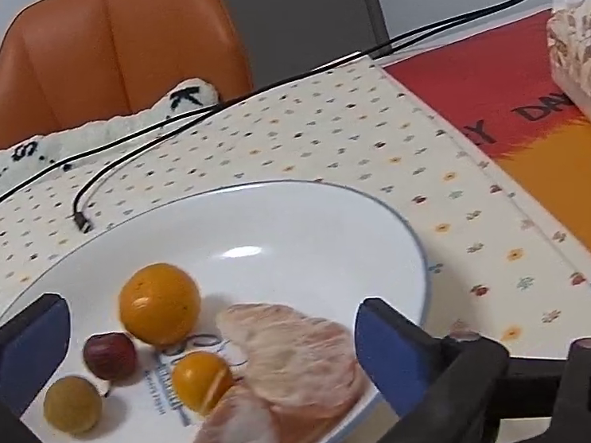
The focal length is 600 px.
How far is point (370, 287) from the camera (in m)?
0.24
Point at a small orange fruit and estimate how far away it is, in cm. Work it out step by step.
Location: (159, 304)
Opposite edges: (125, 284), (194, 325)
Size in pixels = √((194 − 125)² + (325 − 284)²) = 80 px
Physical size ≈ 3.7 cm
Depth = focal length × physical size ÷ size in pixels = 600 × 3.7 ÷ 80 = 27.8 cm
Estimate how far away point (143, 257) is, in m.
0.32
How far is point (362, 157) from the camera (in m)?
0.39
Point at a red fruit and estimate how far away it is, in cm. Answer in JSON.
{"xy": [110, 358], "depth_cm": 25.3}
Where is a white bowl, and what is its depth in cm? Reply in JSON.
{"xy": [318, 250], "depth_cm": 27.8}
